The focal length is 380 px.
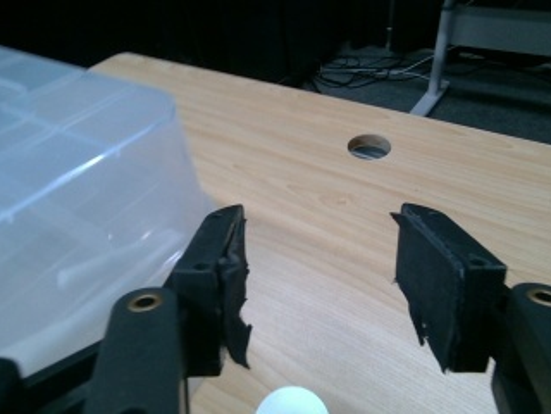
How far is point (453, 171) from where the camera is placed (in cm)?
38.4

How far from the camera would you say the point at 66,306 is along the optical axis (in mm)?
169

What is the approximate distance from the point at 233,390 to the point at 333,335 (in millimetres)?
80

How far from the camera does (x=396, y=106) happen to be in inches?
65.68

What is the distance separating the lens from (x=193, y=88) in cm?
58.7

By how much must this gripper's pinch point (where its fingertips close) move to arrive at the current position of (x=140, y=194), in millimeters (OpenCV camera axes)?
(-75, -13, 62)

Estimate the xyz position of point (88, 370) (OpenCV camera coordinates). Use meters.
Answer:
(-0.032, 0.028, 0.066)

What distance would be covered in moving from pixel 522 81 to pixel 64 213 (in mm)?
2044

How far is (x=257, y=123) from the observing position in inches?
19.43

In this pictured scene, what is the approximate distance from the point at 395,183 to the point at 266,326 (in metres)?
0.198

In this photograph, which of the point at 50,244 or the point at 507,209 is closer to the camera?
the point at 50,244

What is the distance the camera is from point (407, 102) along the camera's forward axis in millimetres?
1671

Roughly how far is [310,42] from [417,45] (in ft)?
2.061

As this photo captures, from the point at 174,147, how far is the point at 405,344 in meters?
0.206

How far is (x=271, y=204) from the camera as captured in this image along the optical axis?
1.258 ft

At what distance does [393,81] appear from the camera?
182.1cm

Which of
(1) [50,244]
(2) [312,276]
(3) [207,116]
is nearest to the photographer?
(1) [50,244]

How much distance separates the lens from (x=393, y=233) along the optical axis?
33.5 centimetres

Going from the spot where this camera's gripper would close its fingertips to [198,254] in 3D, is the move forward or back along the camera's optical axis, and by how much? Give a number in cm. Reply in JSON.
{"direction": "back", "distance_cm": 3.4}

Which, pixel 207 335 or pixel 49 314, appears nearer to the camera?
pixel 207 335

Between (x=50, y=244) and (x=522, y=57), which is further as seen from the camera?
(x=522, y=57)

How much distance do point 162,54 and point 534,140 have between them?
60.04 inches

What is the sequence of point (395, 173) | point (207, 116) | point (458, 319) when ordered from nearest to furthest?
point (458, 319) < point (395, 173) < point (207, 116)

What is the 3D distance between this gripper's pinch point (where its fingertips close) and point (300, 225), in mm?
246

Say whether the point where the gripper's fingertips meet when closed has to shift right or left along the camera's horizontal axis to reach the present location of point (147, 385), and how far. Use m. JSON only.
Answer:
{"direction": "left", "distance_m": 0.031}

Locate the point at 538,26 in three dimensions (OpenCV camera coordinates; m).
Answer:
(0.951, -0.652, 1.304)

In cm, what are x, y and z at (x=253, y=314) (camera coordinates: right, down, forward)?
(-1.6, 8.5, 29.5)
